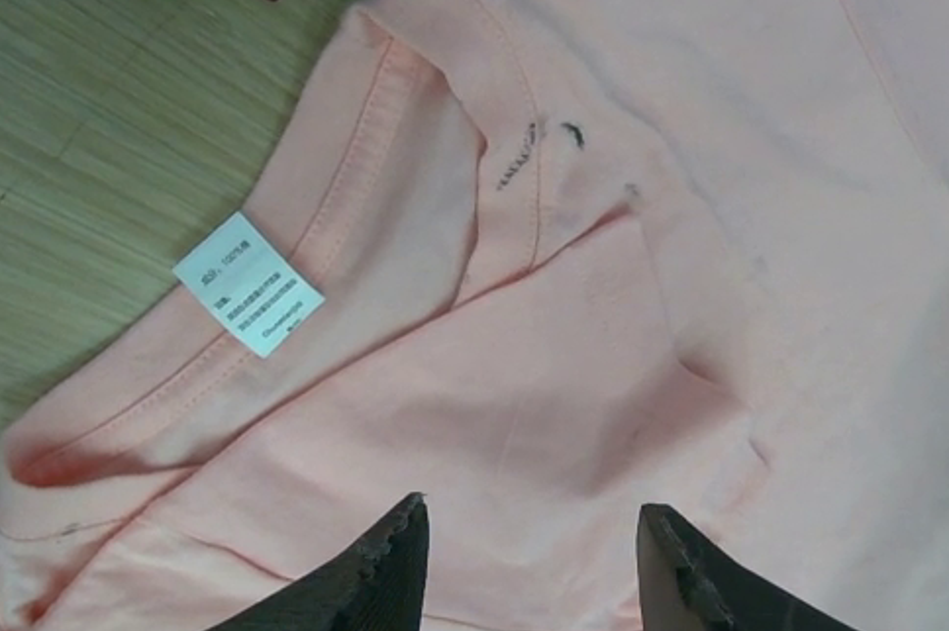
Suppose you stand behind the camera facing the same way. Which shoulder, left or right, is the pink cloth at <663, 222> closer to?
right
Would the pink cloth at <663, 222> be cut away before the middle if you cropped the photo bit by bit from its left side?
no
